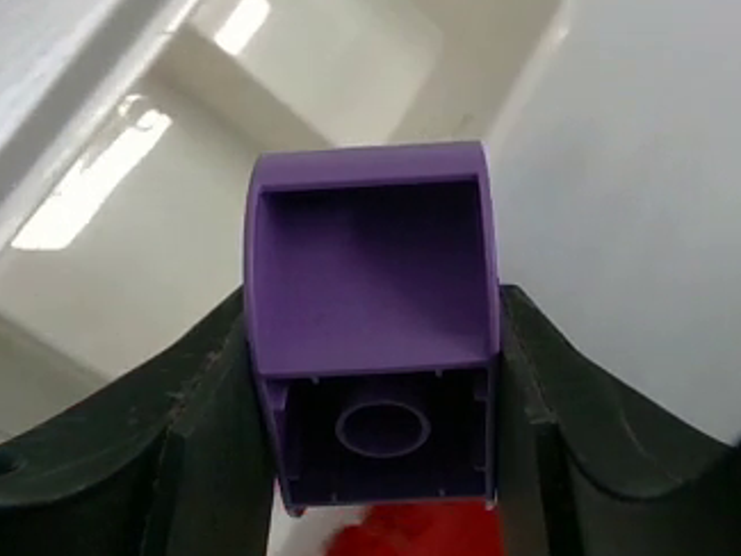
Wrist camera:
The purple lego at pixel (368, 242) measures 33 mm across.
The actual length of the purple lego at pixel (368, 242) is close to 54 mm.
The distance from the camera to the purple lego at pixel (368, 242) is 129 mm.
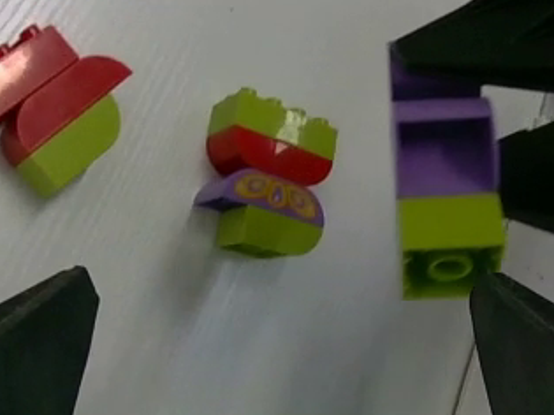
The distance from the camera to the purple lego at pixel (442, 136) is 226 mm.
